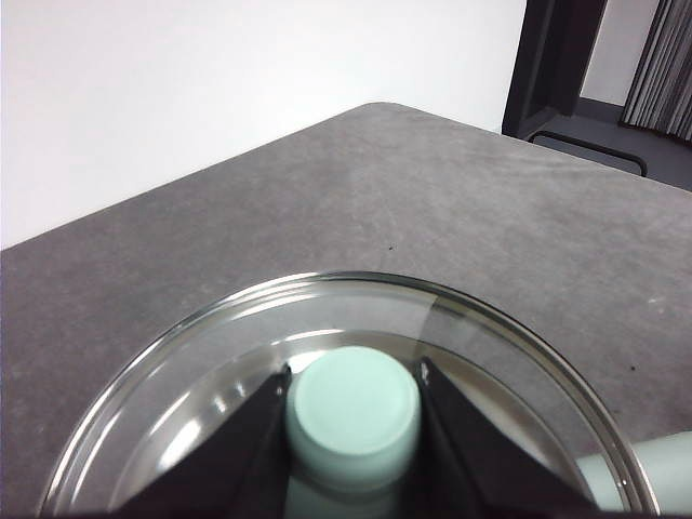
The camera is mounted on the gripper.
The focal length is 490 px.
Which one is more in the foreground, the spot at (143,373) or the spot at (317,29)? the spot at (143,373)
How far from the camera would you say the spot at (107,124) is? 52.6 cm
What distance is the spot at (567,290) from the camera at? 47.6 cm
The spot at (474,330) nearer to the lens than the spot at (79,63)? yep
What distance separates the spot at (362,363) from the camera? 11.1 cm
